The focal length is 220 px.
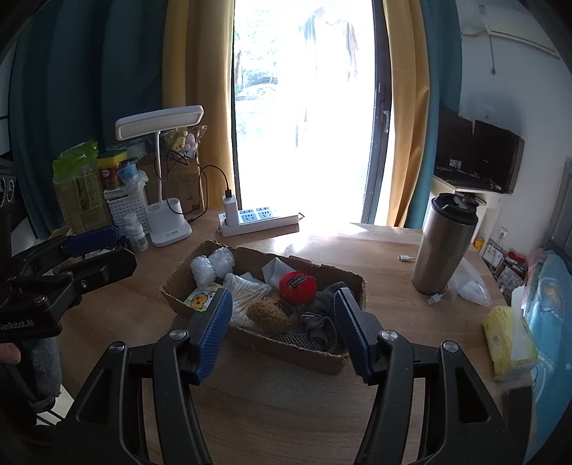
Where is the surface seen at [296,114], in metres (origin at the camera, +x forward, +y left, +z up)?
(1.127, -0.082, 0.684)

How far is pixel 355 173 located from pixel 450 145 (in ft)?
2.67

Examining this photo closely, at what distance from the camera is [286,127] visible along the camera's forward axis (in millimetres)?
1167

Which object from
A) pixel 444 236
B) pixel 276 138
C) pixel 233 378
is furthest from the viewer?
pixel 276 138

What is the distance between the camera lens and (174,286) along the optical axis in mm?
295

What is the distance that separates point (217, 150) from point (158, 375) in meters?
0.63

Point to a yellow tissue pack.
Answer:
(508, 340)

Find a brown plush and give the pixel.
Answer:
[274, 313]

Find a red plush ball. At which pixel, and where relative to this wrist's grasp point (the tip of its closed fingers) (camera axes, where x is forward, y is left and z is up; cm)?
(297, 283), offset (15.0, -1.9, -2.7)

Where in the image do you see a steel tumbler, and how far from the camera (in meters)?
(447, 243), 0.262 meters

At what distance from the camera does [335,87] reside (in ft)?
3.36

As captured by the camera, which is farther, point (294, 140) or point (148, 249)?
point (294, 140)

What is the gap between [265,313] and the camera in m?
0.25

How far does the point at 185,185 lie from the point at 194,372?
56.2 cm

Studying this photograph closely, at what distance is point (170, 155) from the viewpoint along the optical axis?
0.48 metres

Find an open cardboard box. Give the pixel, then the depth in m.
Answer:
(286, 349), 0.209 m

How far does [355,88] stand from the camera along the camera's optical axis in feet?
3.29

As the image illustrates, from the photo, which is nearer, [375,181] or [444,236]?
[444,236]

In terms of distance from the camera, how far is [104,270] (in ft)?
0.32

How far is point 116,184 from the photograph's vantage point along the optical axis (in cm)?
41.6

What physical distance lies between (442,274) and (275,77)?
4.088 ft

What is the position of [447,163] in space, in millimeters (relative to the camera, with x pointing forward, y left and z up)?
(1228, -1220, 525)
